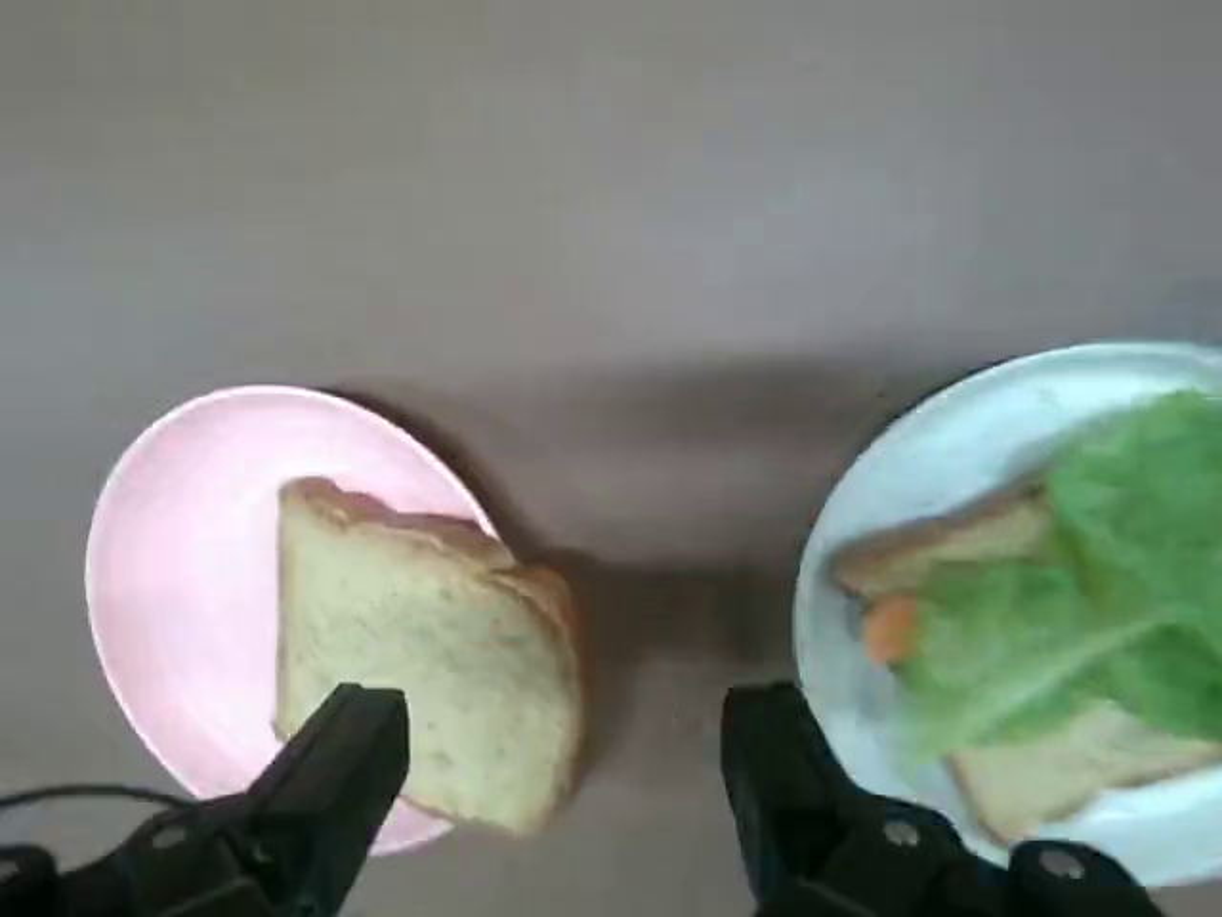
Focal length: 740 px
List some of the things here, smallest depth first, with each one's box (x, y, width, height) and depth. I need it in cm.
1. green lettuce leaf: [899, 392, 323, 363], 21.2 cm
2. orange carrot piece: [863, 594, 55, 71], 24.1 cm
3. white plate: [794, 342, 428, 544], 24.6 cm
4. bread slice: [829, 485, 393, 359], 24.9 cm
5. bread slice: [273, 480, 313, 353], 25.4 cm
6. pink plate: [86, 386, 407, 468], 32.1 cm

